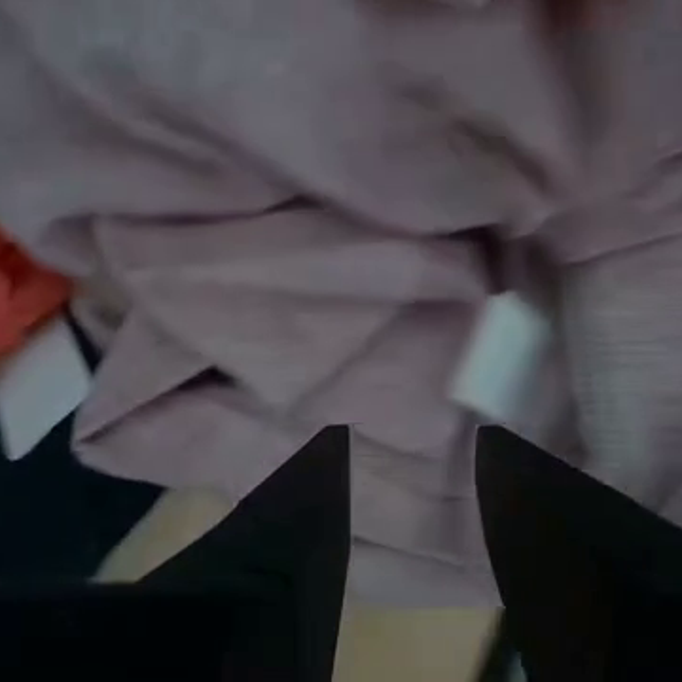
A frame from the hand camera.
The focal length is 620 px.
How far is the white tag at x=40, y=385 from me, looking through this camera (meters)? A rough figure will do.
0.19 meters.
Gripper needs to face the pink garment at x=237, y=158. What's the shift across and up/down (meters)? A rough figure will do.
You'd go 0.04 meters left and 0.05 meters up.
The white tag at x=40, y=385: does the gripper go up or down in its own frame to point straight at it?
You'd move down.
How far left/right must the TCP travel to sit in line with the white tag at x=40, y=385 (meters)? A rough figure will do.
My estimate is 0.11 meters left.
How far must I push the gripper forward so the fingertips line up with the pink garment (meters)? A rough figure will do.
Roughly 0.08 meters ahead of the tips.
